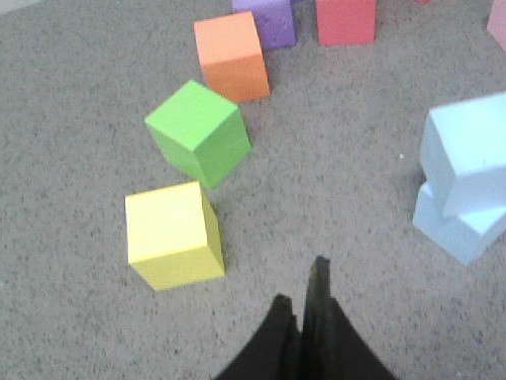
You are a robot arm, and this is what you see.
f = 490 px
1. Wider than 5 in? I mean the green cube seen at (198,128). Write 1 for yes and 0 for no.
0
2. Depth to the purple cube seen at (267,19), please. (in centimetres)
It's 51.7 cm away.
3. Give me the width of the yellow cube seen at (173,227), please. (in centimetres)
Somewhere near 7.1 cm.
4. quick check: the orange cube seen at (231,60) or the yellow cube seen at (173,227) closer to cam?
The yellow cube, I think.
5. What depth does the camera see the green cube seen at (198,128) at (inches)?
Somewhere near 16.8 in.
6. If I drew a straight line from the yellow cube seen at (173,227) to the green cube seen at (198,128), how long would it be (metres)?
Around 0.097 m.
